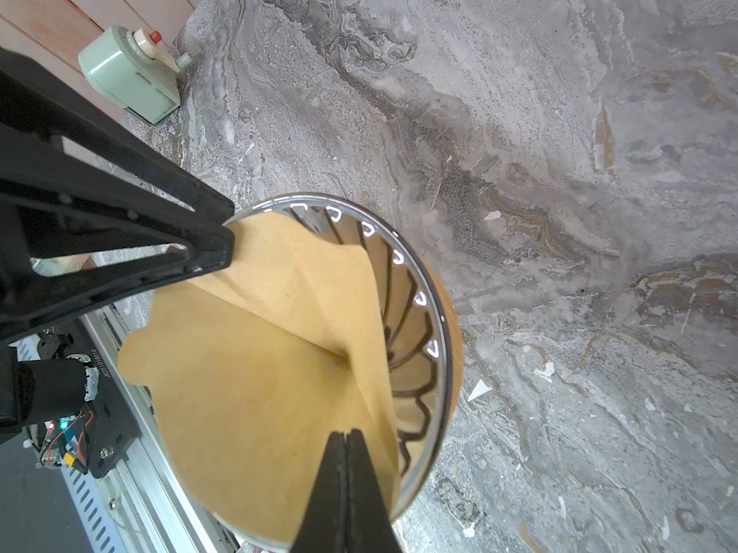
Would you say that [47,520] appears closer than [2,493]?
Yes

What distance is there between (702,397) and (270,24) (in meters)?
0.516

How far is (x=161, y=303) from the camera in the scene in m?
0.124

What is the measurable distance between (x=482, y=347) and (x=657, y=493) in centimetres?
12.8

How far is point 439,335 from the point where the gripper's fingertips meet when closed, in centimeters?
4.4

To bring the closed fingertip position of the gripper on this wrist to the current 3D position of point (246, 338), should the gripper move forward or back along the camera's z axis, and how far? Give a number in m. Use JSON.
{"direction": "forward", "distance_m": 0.035}

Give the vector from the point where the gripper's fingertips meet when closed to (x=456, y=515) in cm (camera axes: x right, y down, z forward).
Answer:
(7.4, 11.9, 14.5)

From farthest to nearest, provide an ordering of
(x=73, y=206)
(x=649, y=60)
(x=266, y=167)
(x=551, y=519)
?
(x=266, y=167), (x=649, y=60), (x=551, y=519), (x=73, y=206)

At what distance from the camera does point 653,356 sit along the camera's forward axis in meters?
0.227

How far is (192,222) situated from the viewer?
0.317ft

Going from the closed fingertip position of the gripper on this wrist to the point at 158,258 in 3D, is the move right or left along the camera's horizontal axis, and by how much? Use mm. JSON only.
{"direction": "left", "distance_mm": 63}

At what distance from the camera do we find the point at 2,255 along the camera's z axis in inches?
3.08

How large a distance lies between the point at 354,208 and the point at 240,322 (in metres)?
0.069

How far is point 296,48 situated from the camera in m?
0.349

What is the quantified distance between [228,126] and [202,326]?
0.316 metres

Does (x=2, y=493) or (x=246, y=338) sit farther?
(x=2, y=493)

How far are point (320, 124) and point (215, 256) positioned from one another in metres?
0.262

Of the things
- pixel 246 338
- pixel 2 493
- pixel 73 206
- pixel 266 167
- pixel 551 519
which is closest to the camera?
pixel 73 206

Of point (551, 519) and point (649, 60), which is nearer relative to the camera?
point (551, 519)

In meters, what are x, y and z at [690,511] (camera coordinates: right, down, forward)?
(0.197, 0.136, 0.211)

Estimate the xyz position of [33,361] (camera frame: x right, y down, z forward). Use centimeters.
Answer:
(-35.3, 8.5, 29.7)

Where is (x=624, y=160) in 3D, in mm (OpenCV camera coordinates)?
(192, -82, 249)

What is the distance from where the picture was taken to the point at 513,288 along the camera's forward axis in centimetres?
25.4

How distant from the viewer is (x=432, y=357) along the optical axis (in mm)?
97

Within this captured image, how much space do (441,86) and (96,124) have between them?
0.284m

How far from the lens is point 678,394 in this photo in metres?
0.221

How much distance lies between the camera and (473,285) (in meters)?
0.262
